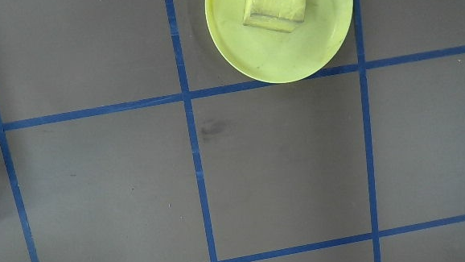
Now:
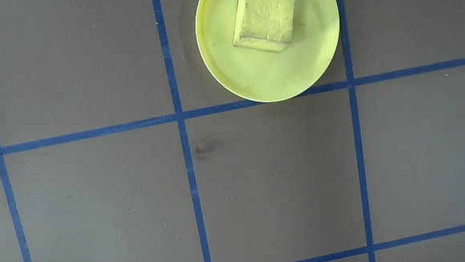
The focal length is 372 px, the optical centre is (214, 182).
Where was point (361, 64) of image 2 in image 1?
[373, 47]
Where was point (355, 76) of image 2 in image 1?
[367, 60]
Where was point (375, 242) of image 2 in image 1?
[380, 228]
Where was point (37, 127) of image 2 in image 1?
[40, 103]
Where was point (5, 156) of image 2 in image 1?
[7, 133]
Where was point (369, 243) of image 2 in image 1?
[374, 229]
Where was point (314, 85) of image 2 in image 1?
[325, 67]
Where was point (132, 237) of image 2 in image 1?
[135, 218]
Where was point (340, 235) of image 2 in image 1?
[345, 221]
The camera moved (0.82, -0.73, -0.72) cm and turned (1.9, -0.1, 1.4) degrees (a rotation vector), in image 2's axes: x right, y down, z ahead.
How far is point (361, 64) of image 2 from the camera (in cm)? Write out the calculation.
Same point in image 1: (373, 47)
Lens distortion: small
Without the rotation = (373, 47) rotated by (-1.9, 0.1, -1.4) degrees = (369, 57)
Shift in x = 369 - 361 = 8 px, too small to triangulate
Depth ~ 50.6 cm
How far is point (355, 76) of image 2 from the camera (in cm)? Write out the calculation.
Same point in image 1: (367, 60)
Lens distortion: small
Without the rotation = (367, 60) rotated by (-1.9, 0.1, -1.4) degrees = (363, 70)
Shift in x = 363 - 355 = 8 px, too small to triangulate
Depth ~ 50.8 cm
